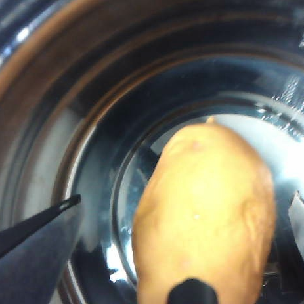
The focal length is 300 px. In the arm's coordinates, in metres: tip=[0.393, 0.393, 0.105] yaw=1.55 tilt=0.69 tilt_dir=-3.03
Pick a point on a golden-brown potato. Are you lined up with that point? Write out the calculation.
Golden-brown potato: pixel (203, 186)
Going straight down, the gripper lands at: (187, 202)
Gap right in the image ≈ 0.009 m
Gap up in the image ≈ 0.003 m
Image right, in the arm's axes = (cos(yaw), sin(yaw)) = (cos(1.55), sin(1.55)) = (0.021, 1.000)
Image up, in the arm's axes = (-sin(yaw), cos(yaw)) = (-1.000, 0.021)
Move = gap right × image right + gap up × image up = 0.009 × (0.021, 1.000) + 0.003 × (-1.000, 0.021) = (-0.003, 0.009) m
New position = tip + move = (0.393, 0.393) + (-0.003, 0.009) = (0.390, 0.402) m
Length of the move = √((-0.003)² + 0.009²) = 0.009 m
Lined up (within 0.02 m)? 0.009 < 0.02, so yes
